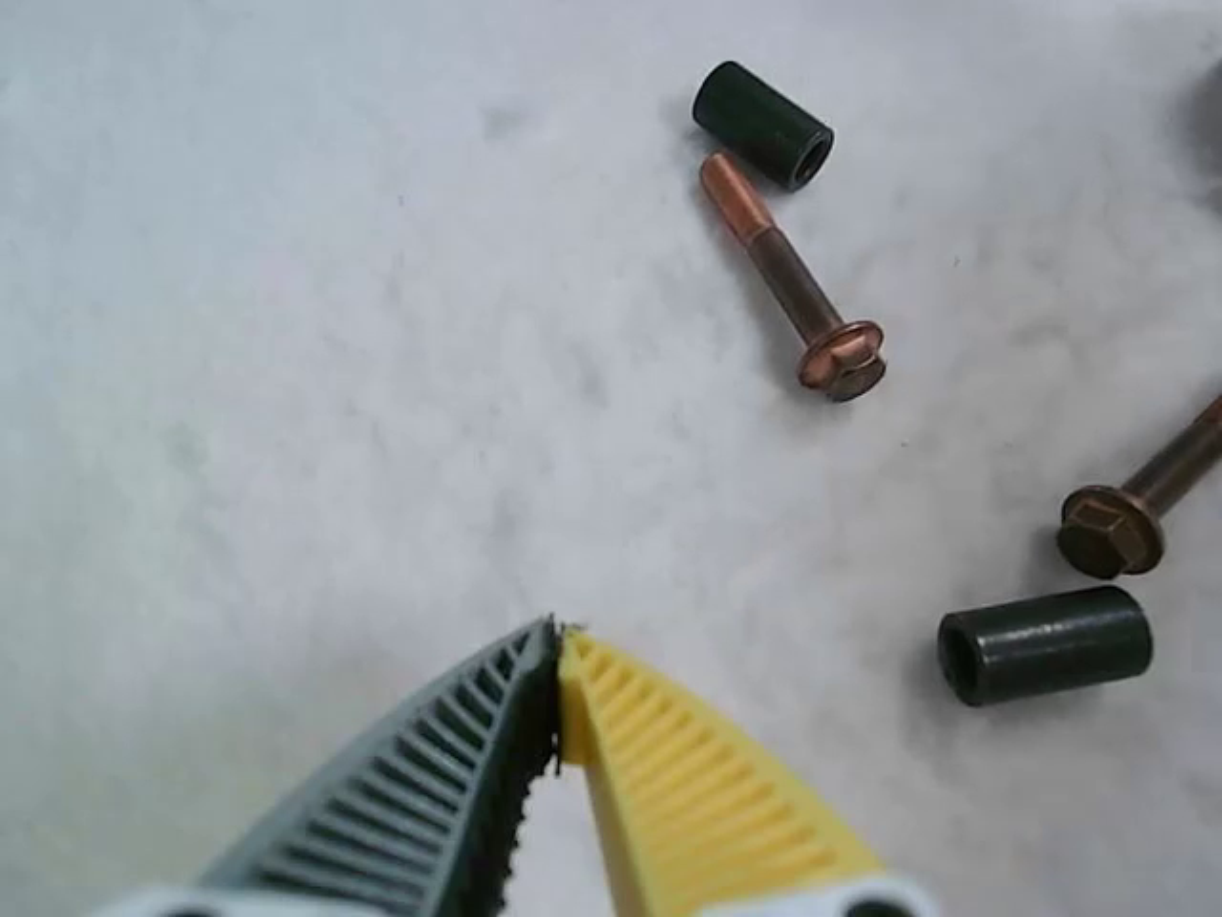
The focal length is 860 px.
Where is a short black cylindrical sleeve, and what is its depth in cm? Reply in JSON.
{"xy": [762, 125], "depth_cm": 23.6}
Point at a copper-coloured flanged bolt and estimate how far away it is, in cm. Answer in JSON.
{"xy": [791, 277], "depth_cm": 21.6}
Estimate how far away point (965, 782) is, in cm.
18.0
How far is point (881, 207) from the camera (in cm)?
23.8
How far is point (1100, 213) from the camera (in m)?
0.238
